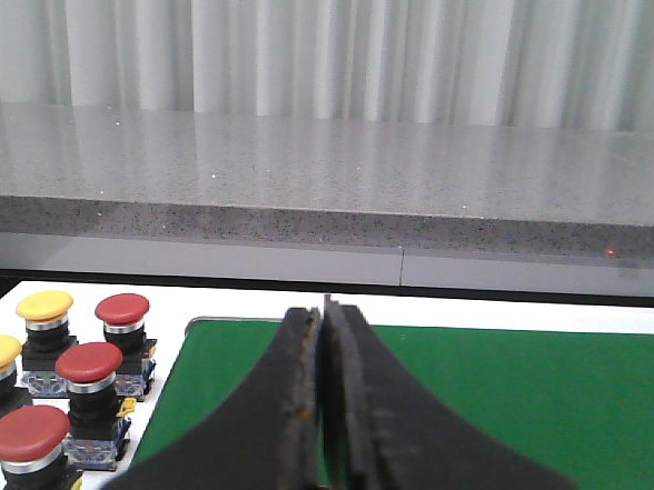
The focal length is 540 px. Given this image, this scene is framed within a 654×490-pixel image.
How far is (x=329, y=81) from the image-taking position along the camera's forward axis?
1054 mm

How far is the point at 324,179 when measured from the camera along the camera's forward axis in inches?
26.45

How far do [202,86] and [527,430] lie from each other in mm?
912

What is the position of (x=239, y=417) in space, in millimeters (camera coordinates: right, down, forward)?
(-12, 23, 75)

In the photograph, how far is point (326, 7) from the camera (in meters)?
0.98

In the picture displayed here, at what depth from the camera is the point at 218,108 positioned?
42.00 inches

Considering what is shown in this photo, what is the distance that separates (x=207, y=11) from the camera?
3.222 ft

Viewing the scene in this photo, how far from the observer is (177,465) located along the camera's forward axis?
2.44 inches

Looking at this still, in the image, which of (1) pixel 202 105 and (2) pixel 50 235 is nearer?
(2) pixel 50 235

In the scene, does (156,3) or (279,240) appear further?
(156,3)

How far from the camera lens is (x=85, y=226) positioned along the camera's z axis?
0.58m

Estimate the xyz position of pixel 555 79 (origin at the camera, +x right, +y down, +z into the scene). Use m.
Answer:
(0.454, -0.330, 1.083)

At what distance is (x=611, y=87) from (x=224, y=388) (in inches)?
42.04

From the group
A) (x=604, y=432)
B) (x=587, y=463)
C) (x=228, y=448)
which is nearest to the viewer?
(x=228, y=448)

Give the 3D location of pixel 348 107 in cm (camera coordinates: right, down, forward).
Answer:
(4.4, -27.6, 108.1)

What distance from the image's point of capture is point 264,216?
566 millimetres

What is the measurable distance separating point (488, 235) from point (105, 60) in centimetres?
82.2

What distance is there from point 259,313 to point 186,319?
0.07 meters

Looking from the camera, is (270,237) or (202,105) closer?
(270,237)

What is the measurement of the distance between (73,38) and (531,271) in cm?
91.1

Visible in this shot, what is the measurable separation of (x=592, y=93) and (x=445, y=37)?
329 mm

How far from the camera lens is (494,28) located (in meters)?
1.02

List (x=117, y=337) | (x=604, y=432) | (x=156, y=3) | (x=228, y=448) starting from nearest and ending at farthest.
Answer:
(x=228, y=448)
(x=604, y=432)
(x=117, y=337)
(x=156, y=3)
